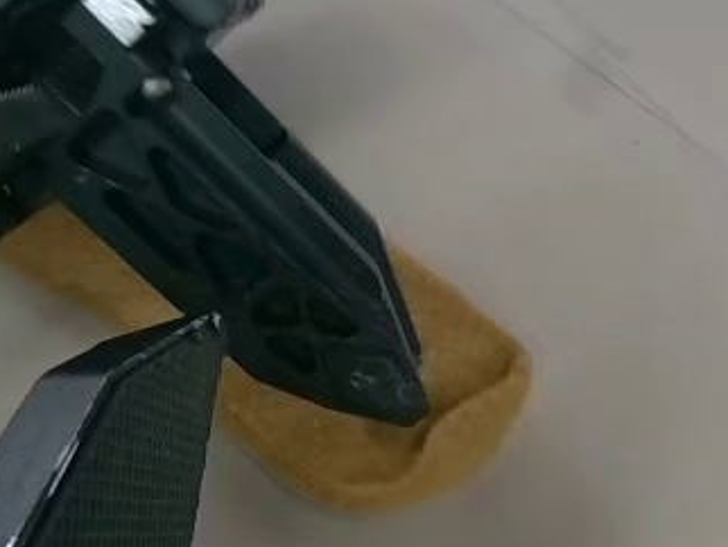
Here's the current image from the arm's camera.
How much distance lies between the surface at 532,105 and the mustard sock at pixel 356,459, point to point? 17.0 cm
Ranking the mustard sock at pixel 356,459 and the surface at 66,414 by distance from the camera, which comes out farther? The mustard sock at pixel 356,459
Say the depth of the surface at 473,202. 27.1 cm
Depth estimate for the surface at 532,105, please. 31.5 cm
Does the surface at 114,423 lie beyond 4.8 cm of the camera? Yes
quick q: the surface at 148,30 under 8 cm from the cam? No
Not the pixel distance, the real one: how far is the surface at 148,30 from the surface at 412,143? 15.6 cm
Determine whether the surface at 494,125 is located at a distance greater than 40 cm from the camera. No
